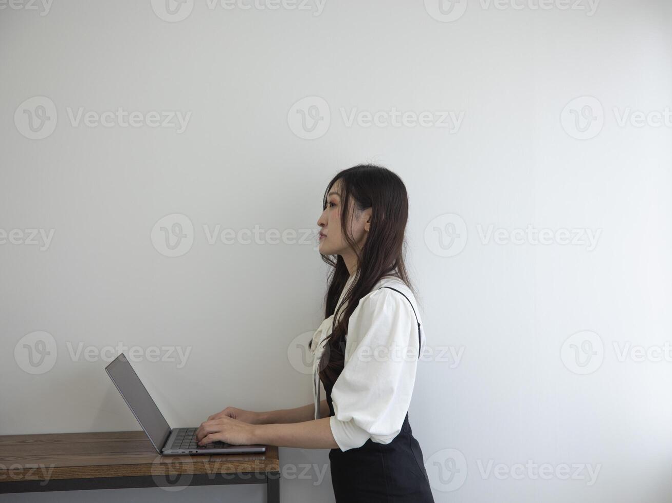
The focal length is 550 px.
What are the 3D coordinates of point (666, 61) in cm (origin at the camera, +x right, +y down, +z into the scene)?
(118, -68, 193)

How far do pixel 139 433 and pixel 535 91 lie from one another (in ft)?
5.79

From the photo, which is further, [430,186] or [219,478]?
[430,186]

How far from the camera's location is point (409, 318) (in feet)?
4.52

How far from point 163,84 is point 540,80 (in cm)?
130

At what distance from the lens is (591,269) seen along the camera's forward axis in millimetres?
1911

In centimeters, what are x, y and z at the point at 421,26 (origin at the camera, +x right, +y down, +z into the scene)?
(30, -78, 188)

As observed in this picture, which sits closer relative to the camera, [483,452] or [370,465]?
[370,465]

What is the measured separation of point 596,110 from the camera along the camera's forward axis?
193cm

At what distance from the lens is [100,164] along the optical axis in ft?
5.96

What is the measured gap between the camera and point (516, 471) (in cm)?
188

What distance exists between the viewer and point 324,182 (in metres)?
1.86

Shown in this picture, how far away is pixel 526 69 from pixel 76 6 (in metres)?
1.54

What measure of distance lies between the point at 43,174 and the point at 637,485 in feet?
7.55

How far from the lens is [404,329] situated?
53.5 inches

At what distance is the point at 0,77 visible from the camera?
5.92 feet

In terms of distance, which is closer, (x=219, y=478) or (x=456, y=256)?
(x=219, y=478)

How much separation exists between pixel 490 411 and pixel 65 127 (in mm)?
1725

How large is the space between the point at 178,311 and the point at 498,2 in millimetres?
1538

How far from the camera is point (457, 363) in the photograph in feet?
6.15

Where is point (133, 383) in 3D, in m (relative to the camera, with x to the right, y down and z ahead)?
(-0.61, 0.40, 1.65)
